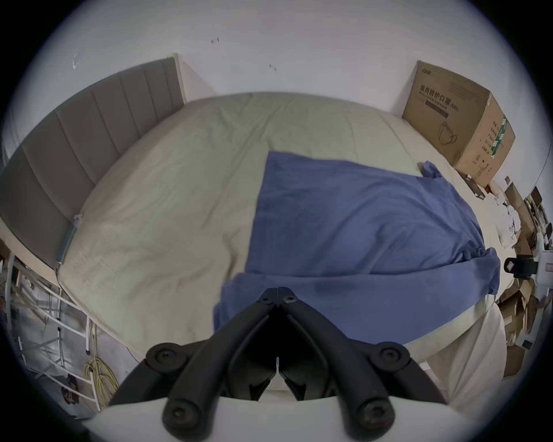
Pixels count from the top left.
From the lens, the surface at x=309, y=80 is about 72 centimeters away.
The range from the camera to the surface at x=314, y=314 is 7 centimeters.
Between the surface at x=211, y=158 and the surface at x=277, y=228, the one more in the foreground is the surface at x=277, y=228.
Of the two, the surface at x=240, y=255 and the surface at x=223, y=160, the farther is the surface at x=223, y=160.
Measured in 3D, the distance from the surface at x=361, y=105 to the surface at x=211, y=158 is 95 centimeters.
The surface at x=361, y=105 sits 74 centimeters from the camera.
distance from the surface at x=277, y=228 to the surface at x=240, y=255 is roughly 6 centimeters
